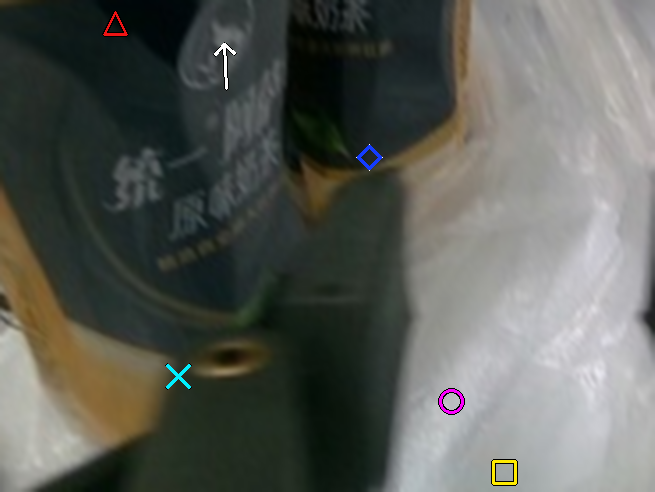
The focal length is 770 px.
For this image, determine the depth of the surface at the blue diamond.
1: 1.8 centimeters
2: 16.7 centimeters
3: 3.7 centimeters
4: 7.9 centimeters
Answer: 2
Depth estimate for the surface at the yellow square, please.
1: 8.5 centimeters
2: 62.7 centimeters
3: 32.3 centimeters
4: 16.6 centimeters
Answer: 4
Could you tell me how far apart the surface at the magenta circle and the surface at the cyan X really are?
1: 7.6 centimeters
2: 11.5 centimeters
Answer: 2
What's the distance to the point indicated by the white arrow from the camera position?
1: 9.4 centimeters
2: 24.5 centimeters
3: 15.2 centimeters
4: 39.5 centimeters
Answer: 1
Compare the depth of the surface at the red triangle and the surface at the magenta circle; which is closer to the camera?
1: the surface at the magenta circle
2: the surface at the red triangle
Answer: 2
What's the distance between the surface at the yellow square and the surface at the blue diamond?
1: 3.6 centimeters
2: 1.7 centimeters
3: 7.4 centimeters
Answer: 3
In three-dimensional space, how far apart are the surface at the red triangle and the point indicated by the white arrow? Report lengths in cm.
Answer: 1.5 centimeters
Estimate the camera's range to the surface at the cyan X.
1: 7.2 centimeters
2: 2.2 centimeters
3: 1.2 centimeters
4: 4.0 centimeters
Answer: 1
